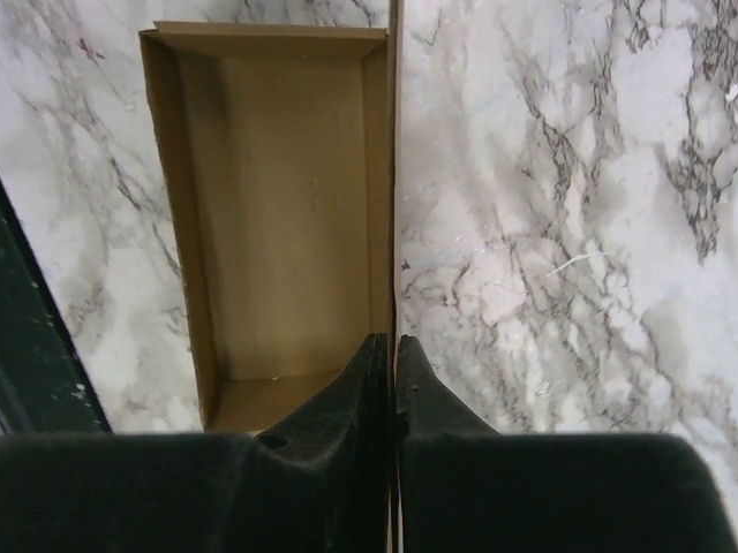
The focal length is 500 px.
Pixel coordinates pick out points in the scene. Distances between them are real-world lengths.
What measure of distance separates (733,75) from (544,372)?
0.622ft

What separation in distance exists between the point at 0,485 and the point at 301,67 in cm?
25.2

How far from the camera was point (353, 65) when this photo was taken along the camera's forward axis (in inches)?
10.07

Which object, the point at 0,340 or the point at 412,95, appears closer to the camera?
the point at 412,95

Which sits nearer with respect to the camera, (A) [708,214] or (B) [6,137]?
(A) [708,214]

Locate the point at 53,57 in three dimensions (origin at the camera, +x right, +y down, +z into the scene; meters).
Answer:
(-0.164, -0.115, 0.275)

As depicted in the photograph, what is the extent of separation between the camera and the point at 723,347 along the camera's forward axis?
279mm

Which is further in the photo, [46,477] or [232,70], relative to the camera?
[232,70]

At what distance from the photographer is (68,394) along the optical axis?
0.332 metres

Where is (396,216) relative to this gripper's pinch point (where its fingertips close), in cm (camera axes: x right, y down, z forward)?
(0.7, -5.3, 12.9)

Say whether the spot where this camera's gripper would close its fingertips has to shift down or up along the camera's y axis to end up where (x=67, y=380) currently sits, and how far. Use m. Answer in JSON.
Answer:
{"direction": "down", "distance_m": 0.046}

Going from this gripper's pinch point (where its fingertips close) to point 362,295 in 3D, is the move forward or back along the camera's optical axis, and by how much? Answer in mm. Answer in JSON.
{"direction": "forward", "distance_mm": 146}

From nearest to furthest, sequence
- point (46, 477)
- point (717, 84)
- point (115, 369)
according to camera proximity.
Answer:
point (46, 477) → point (717, 84) → point (115, 369)

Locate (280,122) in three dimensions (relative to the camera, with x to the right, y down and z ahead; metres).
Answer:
(-0.045, -0.080, 0.265)

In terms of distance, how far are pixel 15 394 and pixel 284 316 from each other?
0.608 feet

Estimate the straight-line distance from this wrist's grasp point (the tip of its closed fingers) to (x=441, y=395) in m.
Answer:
0.056

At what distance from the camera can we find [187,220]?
0.267m

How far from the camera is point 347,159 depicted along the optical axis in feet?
0.891

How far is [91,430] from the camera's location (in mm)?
338

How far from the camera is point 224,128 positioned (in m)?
0.265

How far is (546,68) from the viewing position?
24.9 cm

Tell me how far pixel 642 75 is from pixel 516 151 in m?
0.074

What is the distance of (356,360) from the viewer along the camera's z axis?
0.385 ft

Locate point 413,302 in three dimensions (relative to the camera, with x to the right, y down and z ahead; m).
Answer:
(0.026, 0.015, 0.291)

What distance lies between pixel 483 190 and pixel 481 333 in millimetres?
84

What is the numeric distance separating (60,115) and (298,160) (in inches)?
5.15

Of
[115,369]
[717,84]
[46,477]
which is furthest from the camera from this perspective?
[115,369]
